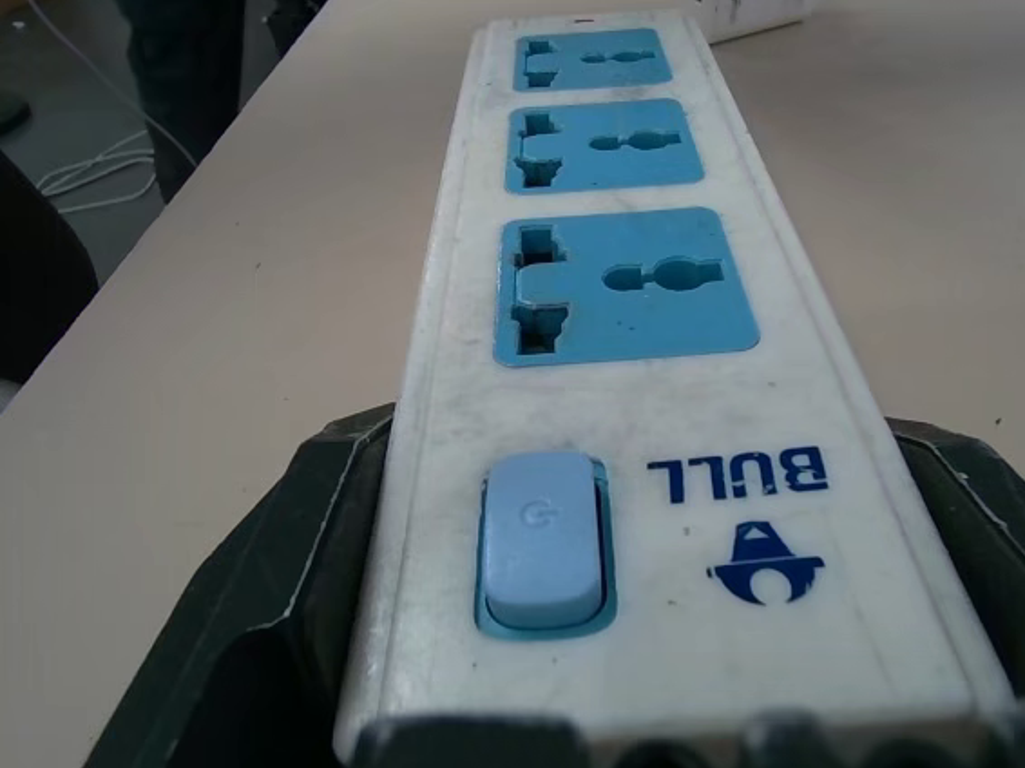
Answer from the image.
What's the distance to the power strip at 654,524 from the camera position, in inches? 2.7 inches
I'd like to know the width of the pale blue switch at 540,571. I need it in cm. 1.0 centimeters
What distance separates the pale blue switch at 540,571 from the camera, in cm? 6.3 centimeters
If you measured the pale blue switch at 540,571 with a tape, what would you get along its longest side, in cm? 1.6 centimeters
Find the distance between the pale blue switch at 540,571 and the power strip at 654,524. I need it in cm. 1.2 centimeters
